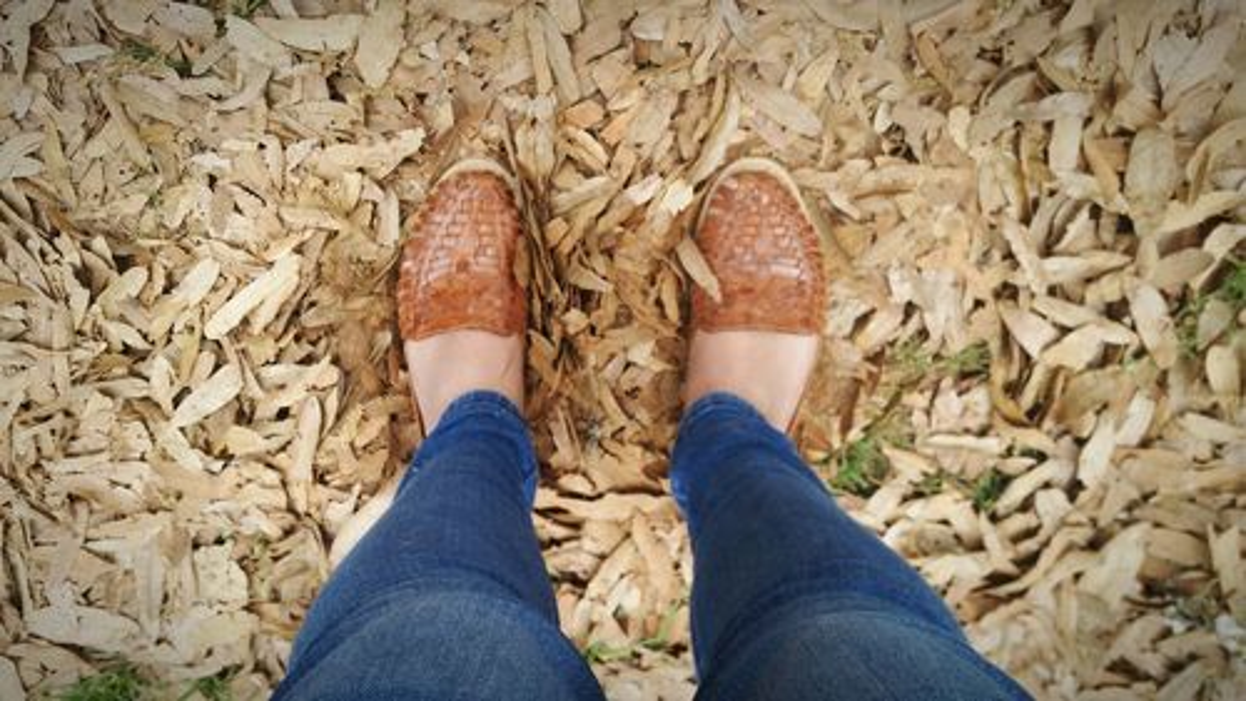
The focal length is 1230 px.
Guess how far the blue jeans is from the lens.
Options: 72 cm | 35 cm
72 cm
